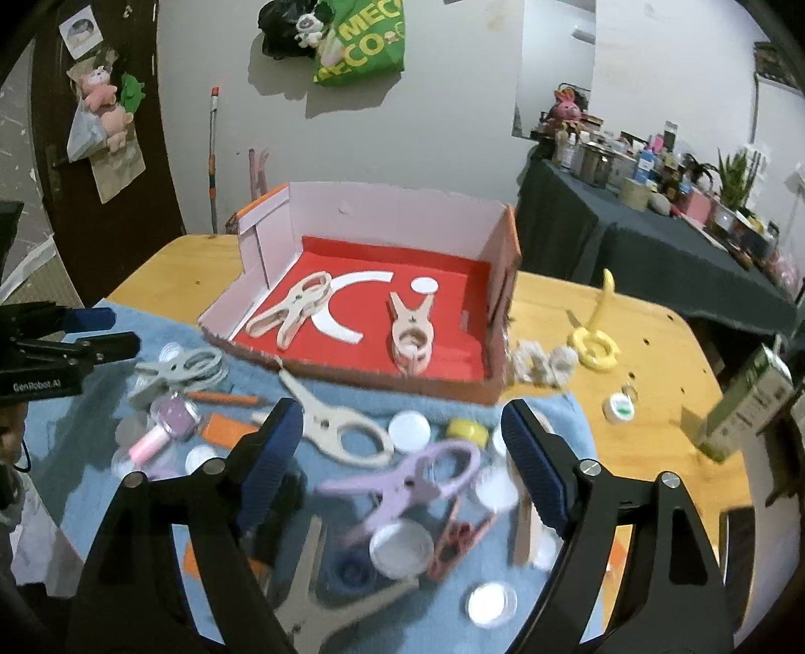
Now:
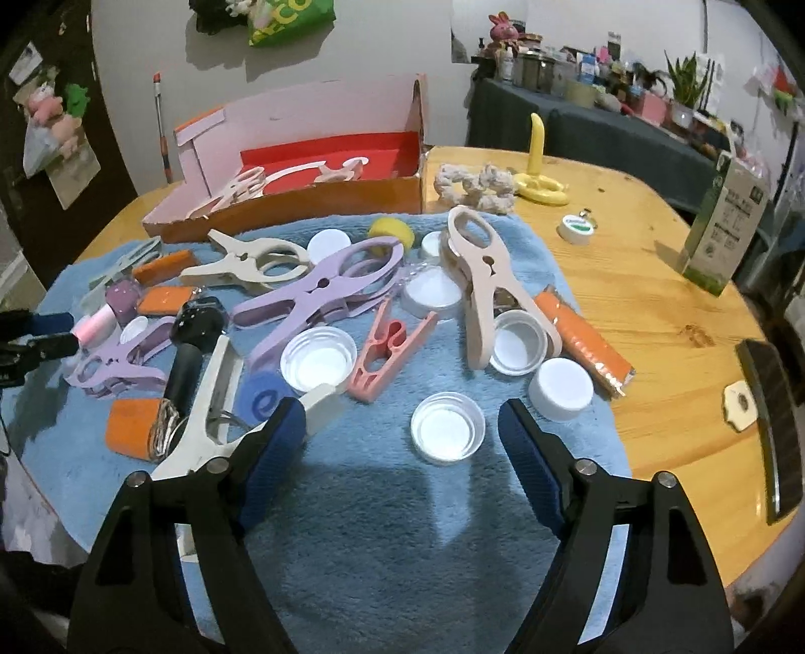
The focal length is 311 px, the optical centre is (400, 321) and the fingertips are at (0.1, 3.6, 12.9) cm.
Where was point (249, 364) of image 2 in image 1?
[339, 541]
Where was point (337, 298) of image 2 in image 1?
[421, 500]
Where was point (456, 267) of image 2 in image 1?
[518, 476]
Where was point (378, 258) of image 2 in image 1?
[456, 459]
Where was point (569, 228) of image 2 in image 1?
[614, 411]
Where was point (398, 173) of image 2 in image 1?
[468, 320]
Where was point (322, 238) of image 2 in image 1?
[403, 423]
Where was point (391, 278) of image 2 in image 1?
[466, 483]
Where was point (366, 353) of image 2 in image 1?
[441, 549]
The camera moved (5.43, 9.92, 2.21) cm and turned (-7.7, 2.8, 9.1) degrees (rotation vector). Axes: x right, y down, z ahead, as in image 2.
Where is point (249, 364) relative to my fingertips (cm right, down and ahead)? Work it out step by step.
Same point in image 1: (339, 541)
Lens distortion: too large to triangulate
Estimated depth ~ 14.5 cm
Right of the camera ~ -7.7 cm
Down from the camera ~ 2.2 cm
Offset = (right, down, depth) - fingertips = (-7.7, 2.2, 14.5) - (0.1, 3.6, 12.9) = (-7.8, -1.4, 1.6) cm
If I closed now, would that point be between the fingertips? no
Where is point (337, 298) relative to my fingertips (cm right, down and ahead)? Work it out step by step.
Same point in image 1: (421, 500)
Lens distortion: too large to triangulate
Estimated depth ~ 16.6 cm
Right of the camera = (x - centre x) * depth / focal length = (337 - 400) * 16.6 / 311 = -3.4 cm
Down from the camera = (y - centre y) * depth / focal length = (298 - 321) * 16.6 / 311 = -1.2 cm
Offset = (right, down, depth) - fingertips = (-3.4, -1.2, 16.6) - (0.1, 3.6, 12.9) = (-3.5, -4.8, 3.7) cm
If I closed now, would that point be between the fingertips? no
